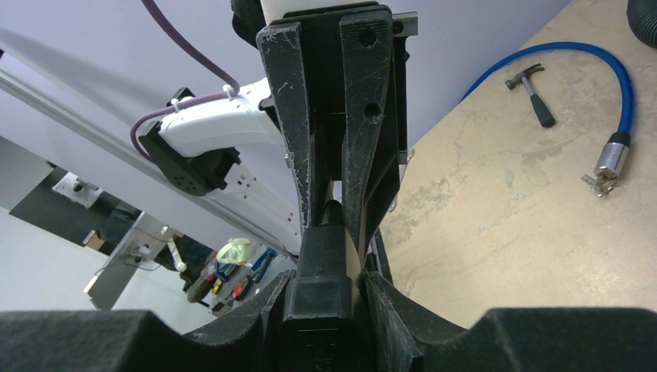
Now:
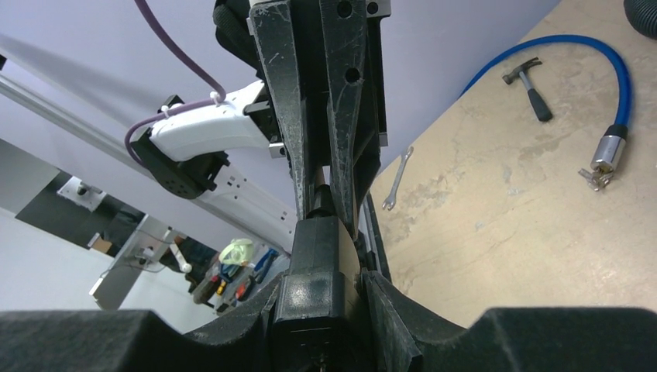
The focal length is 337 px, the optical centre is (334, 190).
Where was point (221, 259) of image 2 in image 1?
[219, 258]
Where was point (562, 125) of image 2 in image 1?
[565, 131]
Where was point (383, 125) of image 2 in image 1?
moved
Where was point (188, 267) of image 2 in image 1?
[183, 266]
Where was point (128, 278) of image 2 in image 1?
[123, 276]
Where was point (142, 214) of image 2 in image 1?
[138, 211]
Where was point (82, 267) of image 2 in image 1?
[76, 265]
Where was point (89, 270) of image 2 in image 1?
[84, 268]
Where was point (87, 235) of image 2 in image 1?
[83, 232]
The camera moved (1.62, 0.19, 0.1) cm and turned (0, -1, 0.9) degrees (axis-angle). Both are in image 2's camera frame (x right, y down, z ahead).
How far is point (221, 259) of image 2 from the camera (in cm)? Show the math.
Same point in image 1: (219, 258)
Lens distortion: small
Corrected for the turn = (219, 258) rotated by (0, 1, -0.9) degrees = (227, 259)
Disparity in x = 227 - 221 = 6 px, too small to triangulate
Depth by eye: about 106.7 cm
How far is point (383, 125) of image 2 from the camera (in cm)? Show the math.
Same point in image 1: it moved, so can't triangulate
Depth by eye: about 21.3 cm
